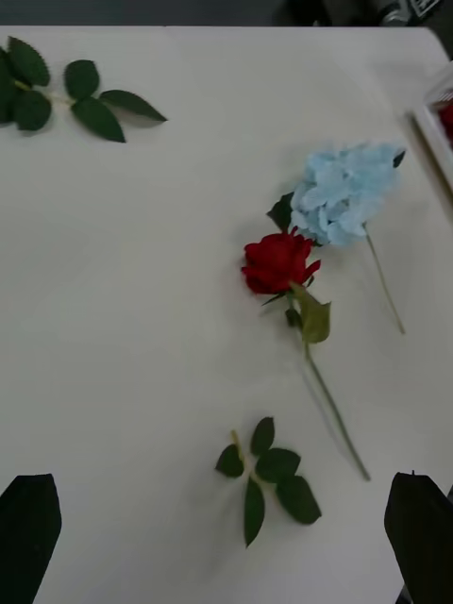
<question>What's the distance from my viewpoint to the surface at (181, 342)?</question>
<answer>approx. 35.8 cm</answer>
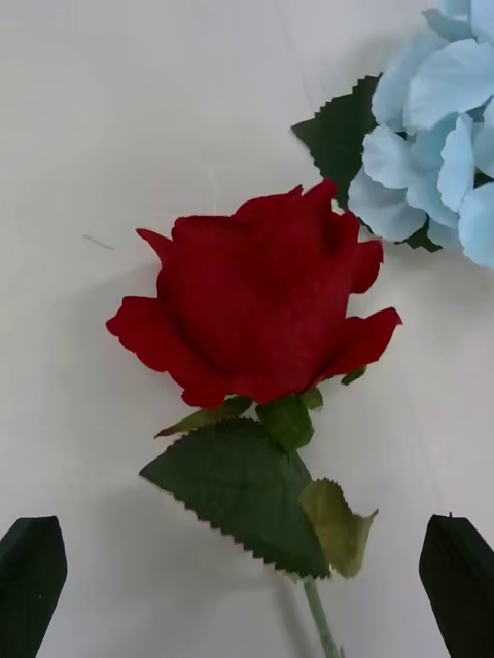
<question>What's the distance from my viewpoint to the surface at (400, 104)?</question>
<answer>approx. 15.7 cm</answer>
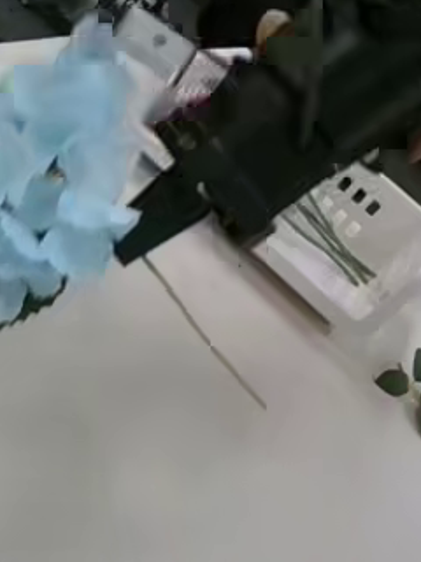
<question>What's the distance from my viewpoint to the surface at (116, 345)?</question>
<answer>approx. 52.8 cm</answer>
